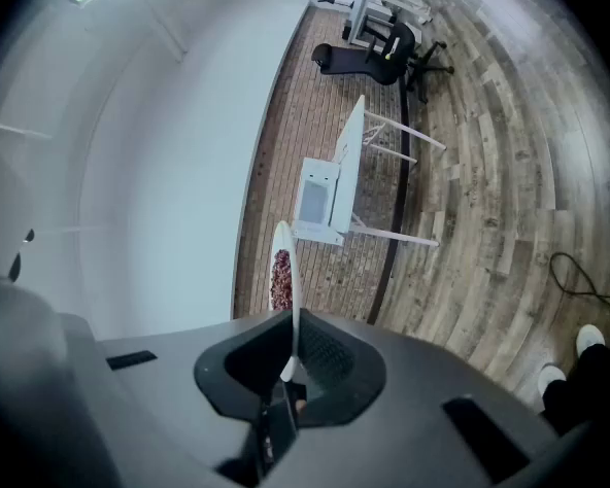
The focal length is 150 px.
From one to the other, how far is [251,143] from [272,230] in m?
0.734

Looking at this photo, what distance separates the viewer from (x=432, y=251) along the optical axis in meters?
0.921

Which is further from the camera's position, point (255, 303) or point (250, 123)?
point (255, 303)

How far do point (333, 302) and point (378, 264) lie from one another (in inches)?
21.44

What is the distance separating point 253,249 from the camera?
131.5cm

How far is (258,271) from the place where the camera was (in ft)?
4.418

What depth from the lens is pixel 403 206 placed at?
1.270 m

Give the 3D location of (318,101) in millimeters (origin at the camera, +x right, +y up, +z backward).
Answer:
(141, 1332, -1129)

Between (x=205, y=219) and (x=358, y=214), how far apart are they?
128.0 cm

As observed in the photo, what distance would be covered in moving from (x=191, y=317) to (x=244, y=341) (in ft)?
5.650

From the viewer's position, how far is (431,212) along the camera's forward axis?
95.6 cm

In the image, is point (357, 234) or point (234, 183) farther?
point (357, 234)

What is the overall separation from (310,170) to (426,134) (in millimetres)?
1094

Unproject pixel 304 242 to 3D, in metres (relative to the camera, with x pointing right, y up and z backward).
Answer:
(-0.004, 0.012, -1.303)

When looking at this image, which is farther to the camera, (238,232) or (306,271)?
(306,271)

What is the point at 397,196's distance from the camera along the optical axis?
126.1 cm

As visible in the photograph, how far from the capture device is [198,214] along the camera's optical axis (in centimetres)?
110.4

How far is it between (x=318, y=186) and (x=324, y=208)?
0.154m

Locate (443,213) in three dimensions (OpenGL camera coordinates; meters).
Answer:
(0.941, 0.197, -0.842)

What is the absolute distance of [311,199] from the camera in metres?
1.030

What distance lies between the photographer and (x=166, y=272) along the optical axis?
1144mm
